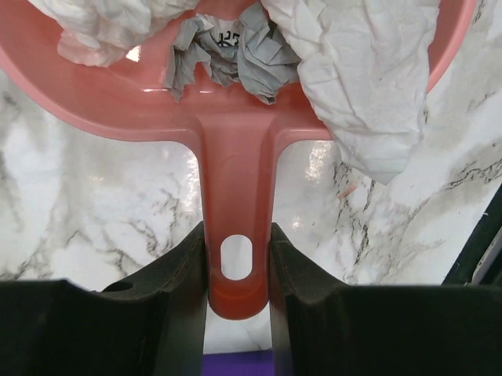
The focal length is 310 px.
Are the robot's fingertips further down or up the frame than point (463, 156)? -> The robot's fingertips are further down in the frame.
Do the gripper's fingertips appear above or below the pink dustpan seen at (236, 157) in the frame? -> In the frame, the gripper's fingertips are below the pink dustpan seen at (236, 157).
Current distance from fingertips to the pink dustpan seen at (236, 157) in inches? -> That's about 2.1 in.
